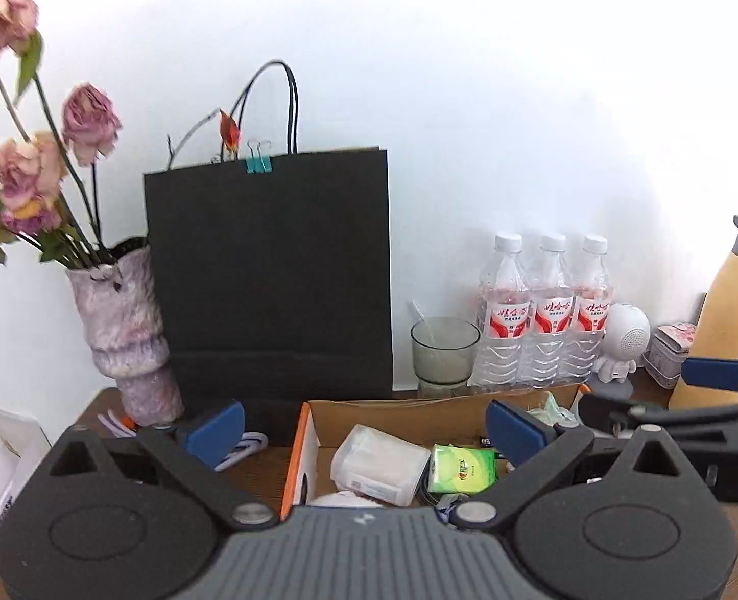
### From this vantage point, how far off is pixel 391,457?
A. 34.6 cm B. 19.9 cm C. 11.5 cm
A

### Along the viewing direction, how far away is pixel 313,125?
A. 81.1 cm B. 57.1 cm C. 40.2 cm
C

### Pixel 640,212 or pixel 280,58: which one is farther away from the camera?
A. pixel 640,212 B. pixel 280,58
A

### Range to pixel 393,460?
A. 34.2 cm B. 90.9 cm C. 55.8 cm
A

